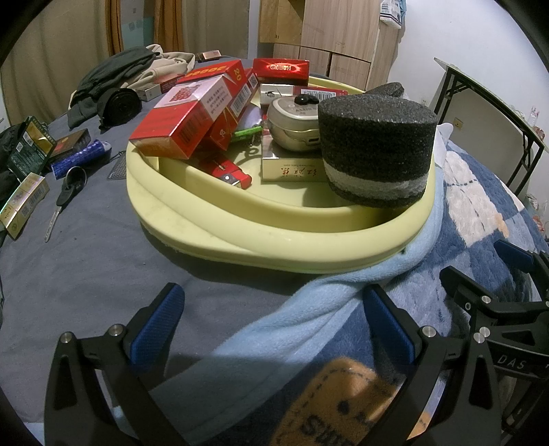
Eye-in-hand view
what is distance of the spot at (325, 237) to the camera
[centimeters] 8.4 cm
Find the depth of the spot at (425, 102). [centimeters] 123.3 cm
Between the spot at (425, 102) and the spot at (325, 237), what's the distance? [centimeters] 204.0 cm
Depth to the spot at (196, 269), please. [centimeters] 11.4 cm
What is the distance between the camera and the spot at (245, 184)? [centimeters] 15.0 cm
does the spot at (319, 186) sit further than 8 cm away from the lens yes
